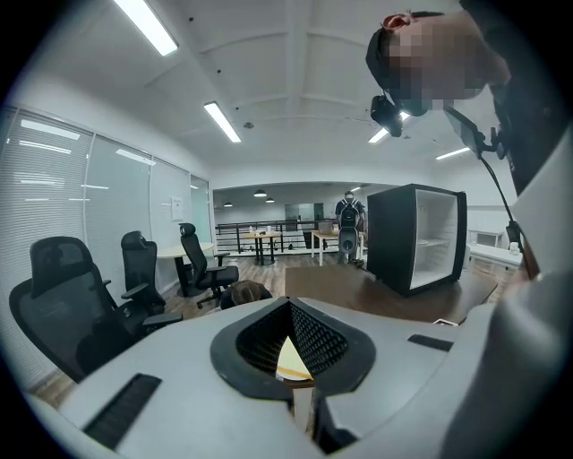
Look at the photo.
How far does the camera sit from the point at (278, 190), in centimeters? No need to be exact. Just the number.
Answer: 555
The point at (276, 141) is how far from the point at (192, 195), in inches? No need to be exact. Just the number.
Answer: 107
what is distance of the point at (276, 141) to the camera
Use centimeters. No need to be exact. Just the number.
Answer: 346
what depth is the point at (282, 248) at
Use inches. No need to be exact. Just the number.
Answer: 158
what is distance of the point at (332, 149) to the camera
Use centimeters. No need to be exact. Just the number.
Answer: 352
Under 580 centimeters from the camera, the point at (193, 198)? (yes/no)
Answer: yes
